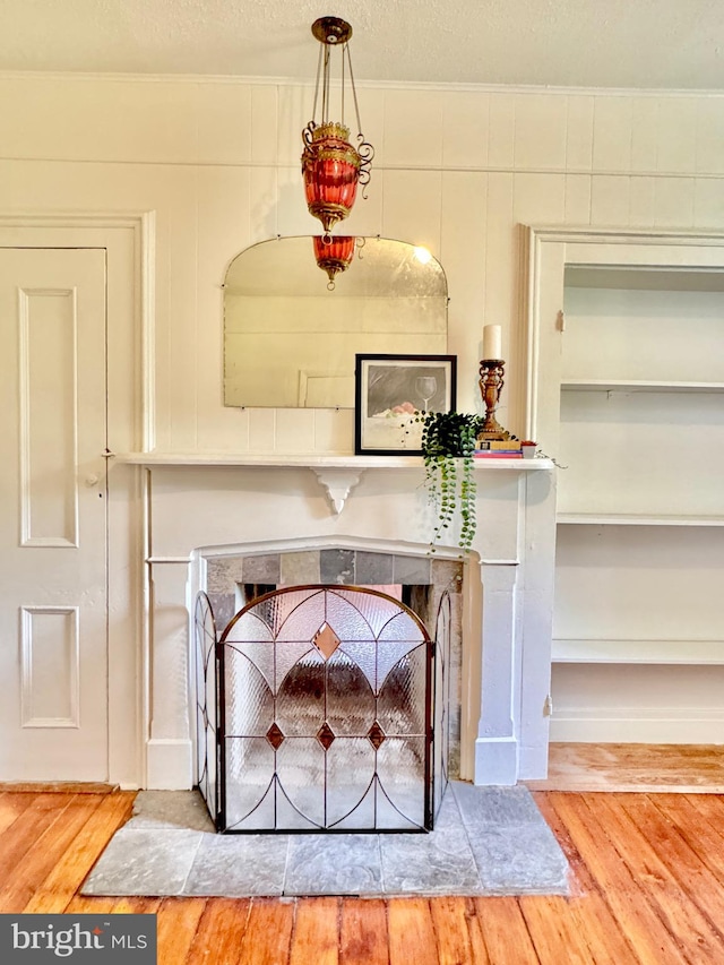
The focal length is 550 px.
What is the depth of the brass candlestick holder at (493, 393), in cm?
196.7
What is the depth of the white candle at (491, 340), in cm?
190.3
